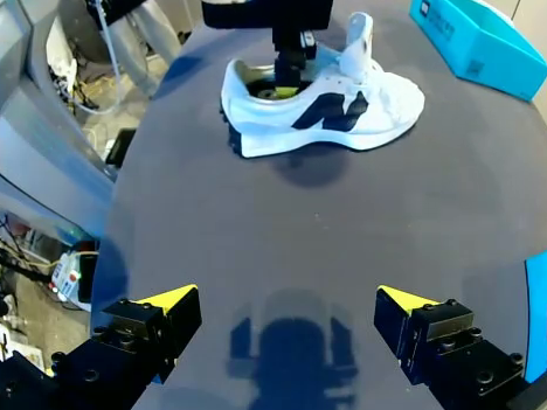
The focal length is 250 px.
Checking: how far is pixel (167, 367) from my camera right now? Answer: about 7.5 cm
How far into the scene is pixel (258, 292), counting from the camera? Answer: about 25.8 cm
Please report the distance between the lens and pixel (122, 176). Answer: about 34.4 cm
